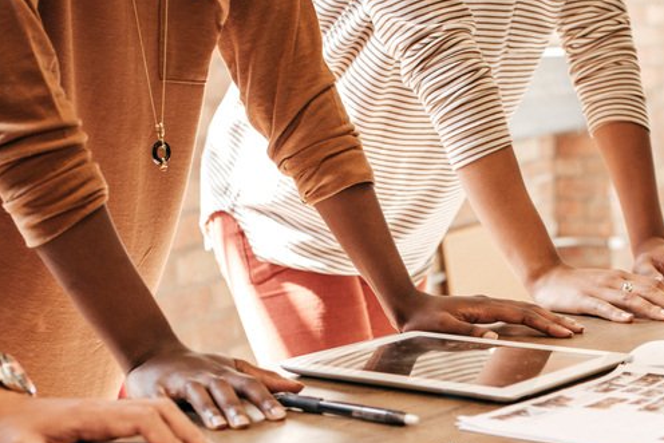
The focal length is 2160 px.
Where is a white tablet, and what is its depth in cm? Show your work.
Location: (457, 366)
Edges: (285, 363), (621, 363)
Span in the image = 621 - 285 = 336 px
Actual span ≈ 25.6 cm
Distance from the camera = focal length × actual span / span in the image = 2160 × 25.6 / 336 = 164.6 cm
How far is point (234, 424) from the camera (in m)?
1.51
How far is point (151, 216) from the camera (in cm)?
190.9
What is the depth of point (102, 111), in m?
1.80
